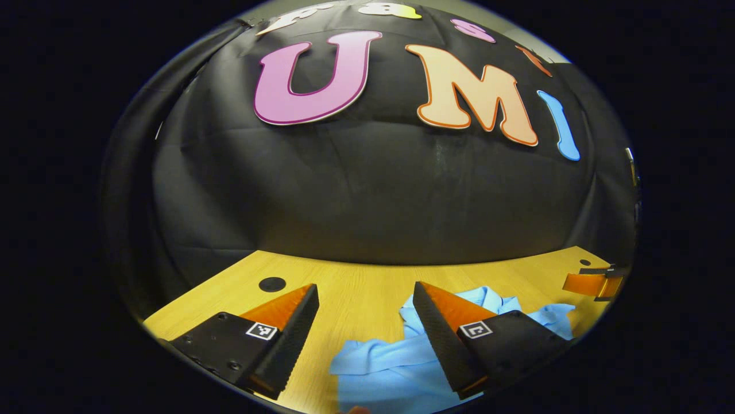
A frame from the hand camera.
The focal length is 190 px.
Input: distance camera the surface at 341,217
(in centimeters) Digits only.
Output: 34.7
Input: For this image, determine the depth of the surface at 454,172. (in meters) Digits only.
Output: 0.315
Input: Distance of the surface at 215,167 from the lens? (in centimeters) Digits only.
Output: 32.3
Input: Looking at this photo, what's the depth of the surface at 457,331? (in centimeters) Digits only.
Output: 6.7
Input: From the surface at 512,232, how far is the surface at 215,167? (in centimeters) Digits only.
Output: 74.7
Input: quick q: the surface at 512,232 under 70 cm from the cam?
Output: Yep.
